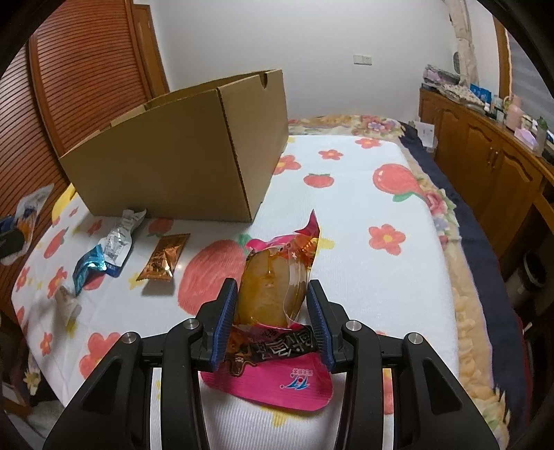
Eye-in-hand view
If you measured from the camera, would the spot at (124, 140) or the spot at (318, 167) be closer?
spot at (124, 140)
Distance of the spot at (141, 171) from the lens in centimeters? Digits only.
17.4
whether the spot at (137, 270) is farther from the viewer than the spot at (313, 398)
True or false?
True
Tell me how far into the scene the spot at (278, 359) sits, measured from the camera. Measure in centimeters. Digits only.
9.3
